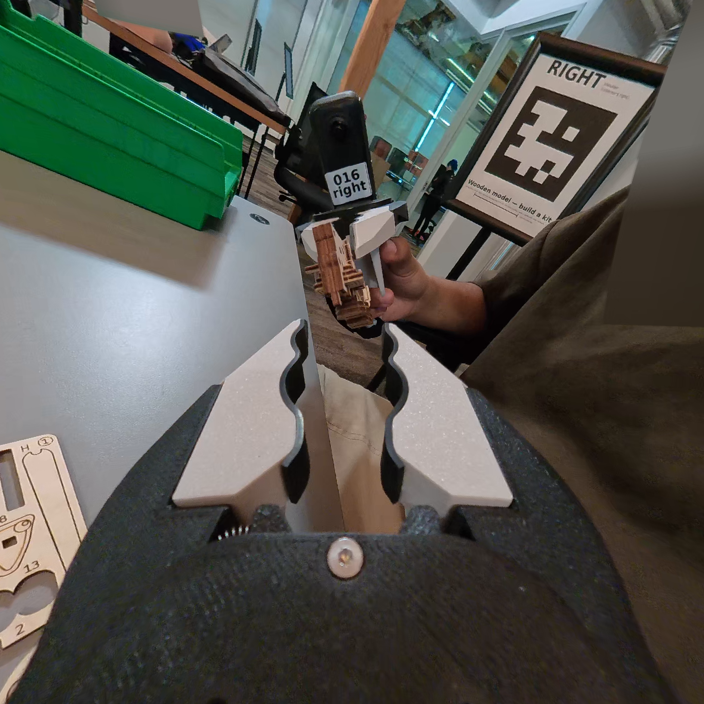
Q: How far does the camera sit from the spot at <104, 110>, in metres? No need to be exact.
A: ~0.28 metres
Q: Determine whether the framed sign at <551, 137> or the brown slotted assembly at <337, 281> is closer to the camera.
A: the brown slotted assembly
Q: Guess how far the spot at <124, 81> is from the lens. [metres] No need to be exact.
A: ~0.41 metres
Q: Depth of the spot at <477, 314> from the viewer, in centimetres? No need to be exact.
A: ~42 centimetres
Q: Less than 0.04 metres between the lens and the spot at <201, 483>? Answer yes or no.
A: no
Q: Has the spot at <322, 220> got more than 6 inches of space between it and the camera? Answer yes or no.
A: yes
